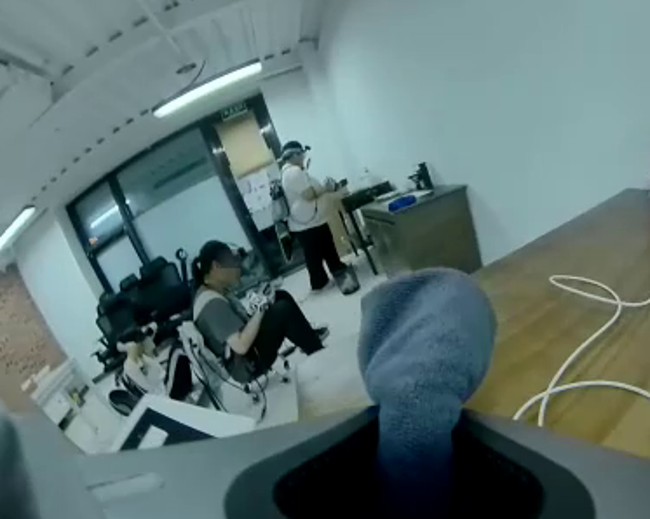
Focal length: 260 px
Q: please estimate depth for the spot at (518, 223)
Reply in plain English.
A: The spot at (518, 223) lies at roughly 102.7 cm from the camera.
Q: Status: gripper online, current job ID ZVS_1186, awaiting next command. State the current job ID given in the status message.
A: The current job ID is ZVS_1186.
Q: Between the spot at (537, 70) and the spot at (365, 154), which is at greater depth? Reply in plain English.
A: Between the spot at (537, 70) and the spot at (365, 154), the greater distance from the camera belongs to the spot at (365, 154).
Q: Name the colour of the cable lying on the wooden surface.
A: The cable is white.
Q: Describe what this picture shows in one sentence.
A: A tilted view of an indoor room shows one person sitting on a chair and another standing at a table near the far wall, with a fabric-covered object and a wooden surface in the foreground.
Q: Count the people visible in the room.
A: There are two people.
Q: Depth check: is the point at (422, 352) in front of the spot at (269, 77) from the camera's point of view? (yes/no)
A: yes
